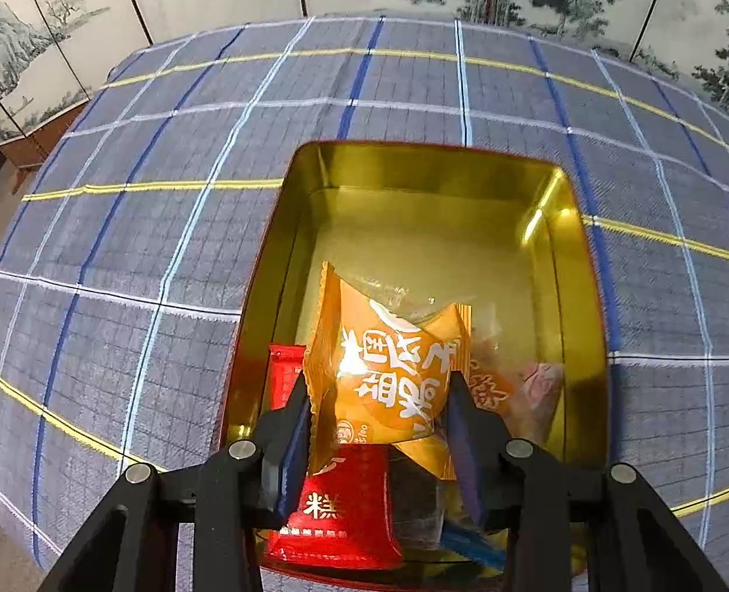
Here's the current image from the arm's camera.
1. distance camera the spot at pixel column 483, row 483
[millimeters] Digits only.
70
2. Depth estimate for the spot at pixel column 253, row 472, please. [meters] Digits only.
0.075
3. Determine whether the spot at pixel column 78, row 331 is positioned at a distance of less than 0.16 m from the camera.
No.
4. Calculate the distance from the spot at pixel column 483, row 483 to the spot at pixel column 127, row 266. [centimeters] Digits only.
28.4
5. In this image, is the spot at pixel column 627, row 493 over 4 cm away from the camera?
Yes.
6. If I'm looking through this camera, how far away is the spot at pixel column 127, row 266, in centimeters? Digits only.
24.4
